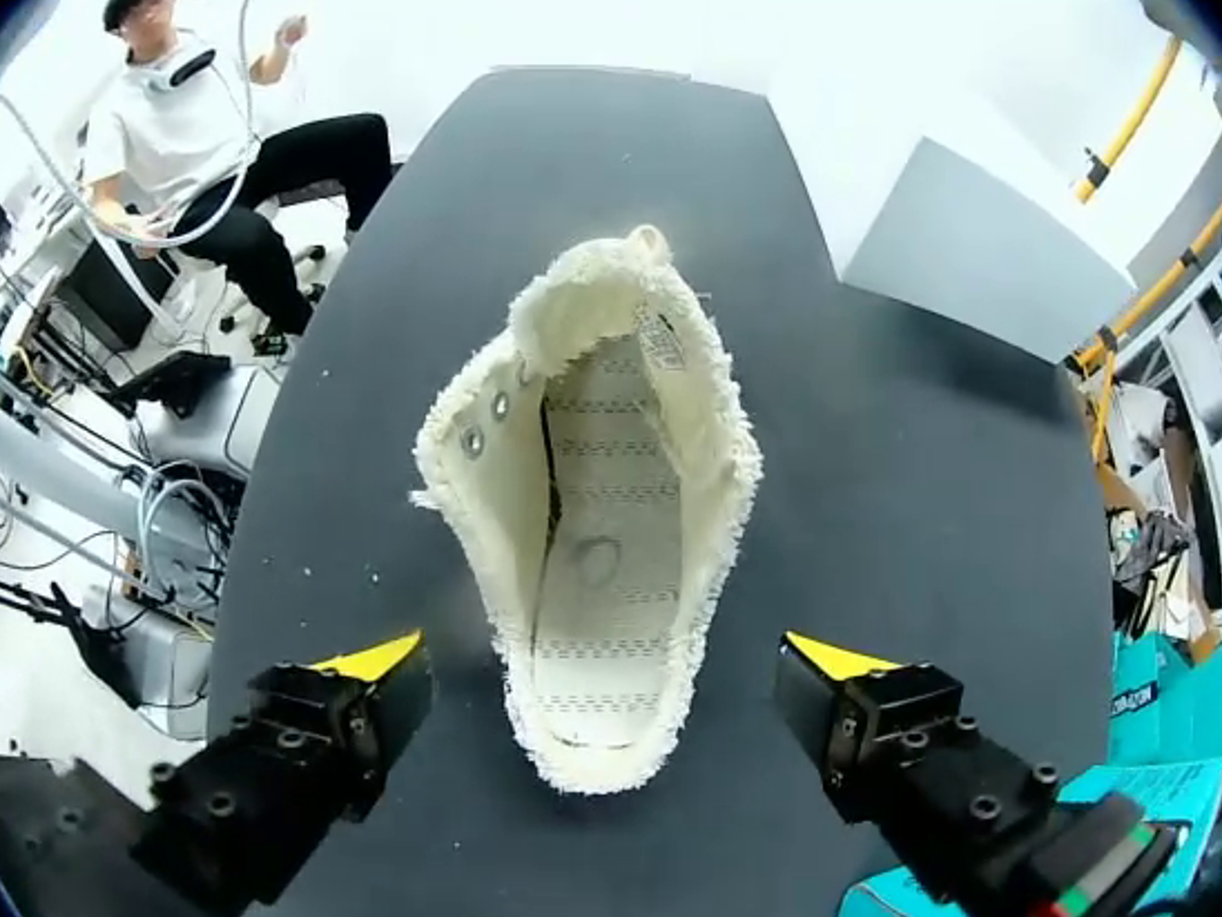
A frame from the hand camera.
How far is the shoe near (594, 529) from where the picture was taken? 8.4in
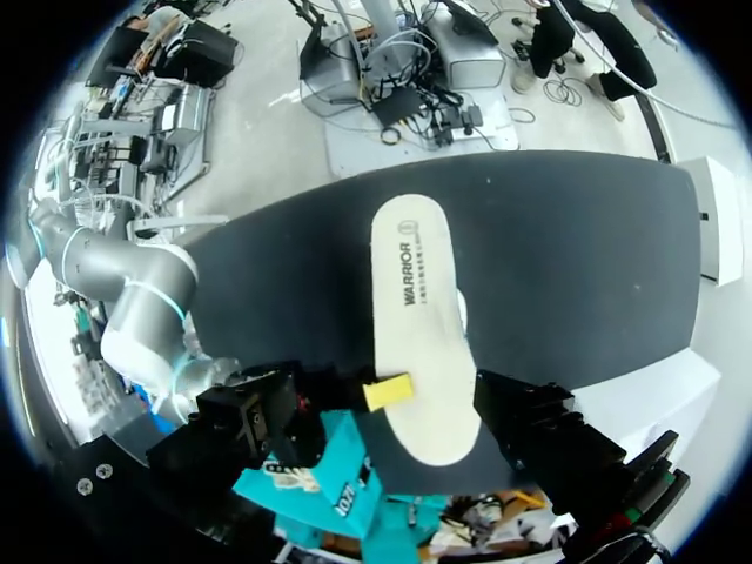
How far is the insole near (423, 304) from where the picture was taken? 7.6in
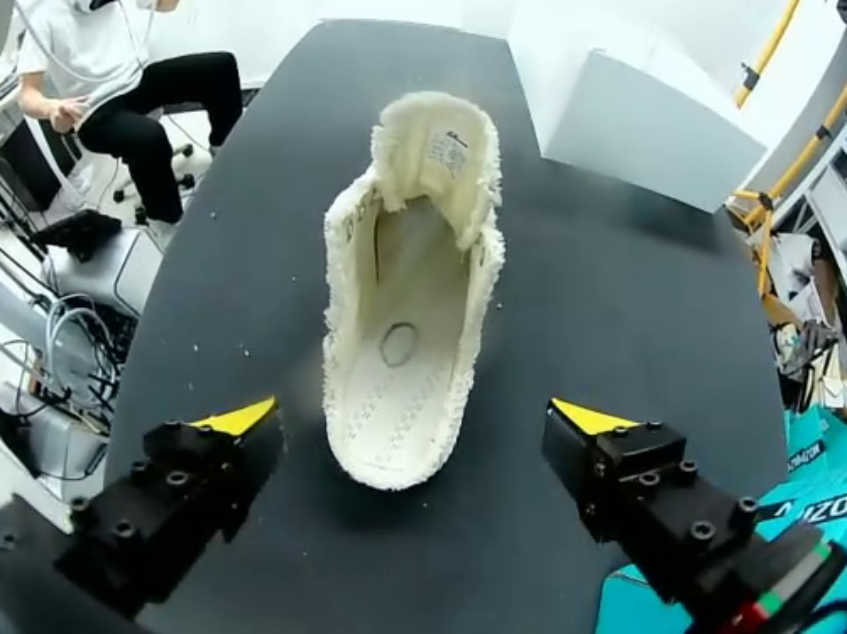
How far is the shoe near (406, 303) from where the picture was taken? 9.1in
